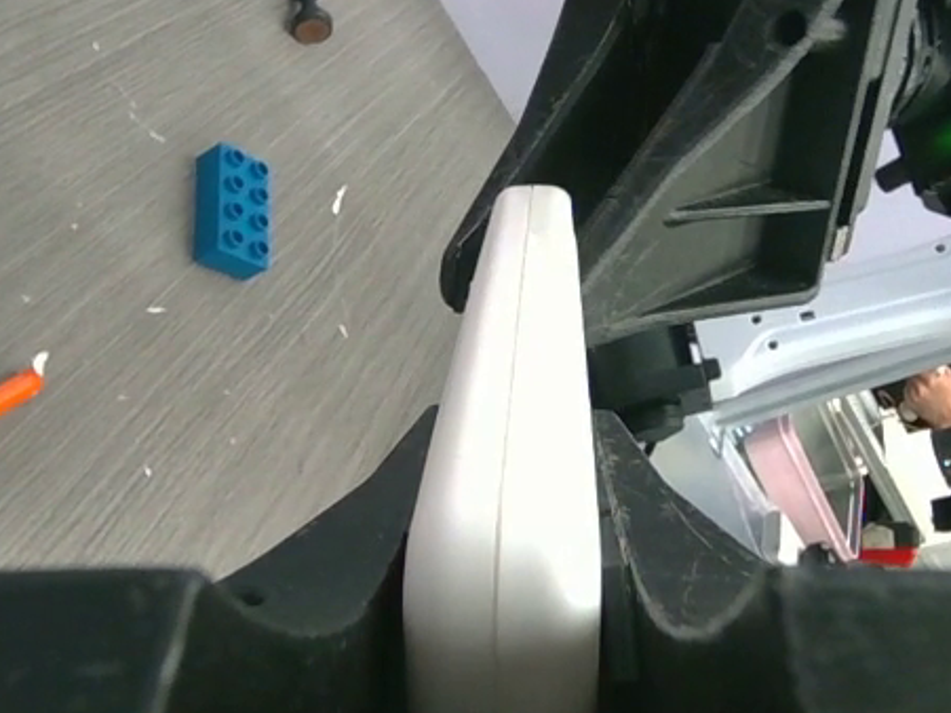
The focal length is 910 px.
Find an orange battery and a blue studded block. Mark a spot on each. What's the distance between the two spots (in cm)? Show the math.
Orange battery: pixel (24, 384), depth: about 34.8 cm
Blue studded block: pixel (235, 249), depth: about 45.2 cm
Gap across the image: about 7.6 cm
Depth gap = 45.2 - 34.8 = 10.4 cm
Distance = sqrt(gap across the image^2 + depth gap^2) = sqrt(7.6^2 + 10.4^2) = 12.9 cm
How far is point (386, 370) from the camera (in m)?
0.548
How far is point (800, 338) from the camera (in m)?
0.548
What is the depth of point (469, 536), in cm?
7.8
